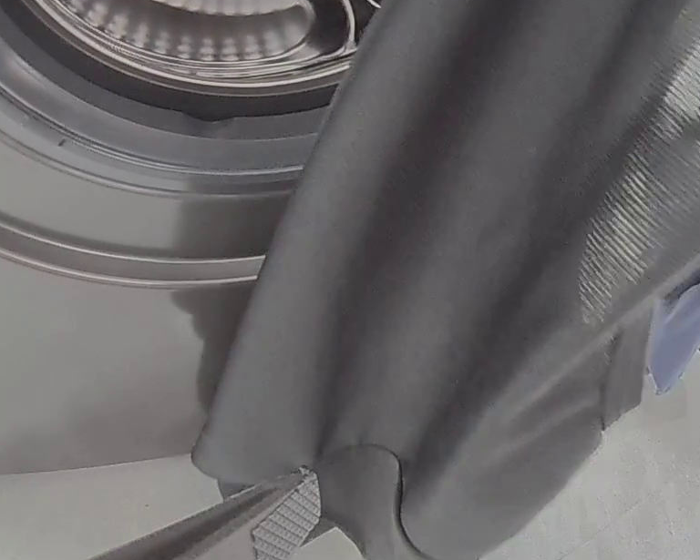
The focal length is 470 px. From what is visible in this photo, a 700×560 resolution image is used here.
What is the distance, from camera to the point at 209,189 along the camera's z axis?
0.822 feet

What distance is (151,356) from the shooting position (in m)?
0.308

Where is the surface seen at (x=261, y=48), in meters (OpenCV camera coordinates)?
(-0.108, -0.242, 0.495)

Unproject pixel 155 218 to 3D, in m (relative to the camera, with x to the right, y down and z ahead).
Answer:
(-0.105, -0.031, 0.259)

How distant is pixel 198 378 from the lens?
33.6 centimetres

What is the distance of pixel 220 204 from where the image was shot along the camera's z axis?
261 millimetres

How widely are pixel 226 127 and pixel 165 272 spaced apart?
8.7 cm

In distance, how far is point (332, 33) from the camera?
19.58 inches

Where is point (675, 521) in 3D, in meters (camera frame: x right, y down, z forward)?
(0.341, 0.289, 0.417)

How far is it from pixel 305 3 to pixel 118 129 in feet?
1.098

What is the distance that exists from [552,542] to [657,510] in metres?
0.157

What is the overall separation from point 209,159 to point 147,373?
0.155 m

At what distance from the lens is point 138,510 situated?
342mm

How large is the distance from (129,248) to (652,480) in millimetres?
562

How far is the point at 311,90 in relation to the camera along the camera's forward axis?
0.287 metres

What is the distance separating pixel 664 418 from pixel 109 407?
63.1 centimetres

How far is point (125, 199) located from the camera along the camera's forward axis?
9.62 inches

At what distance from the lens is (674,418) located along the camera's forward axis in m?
0.544
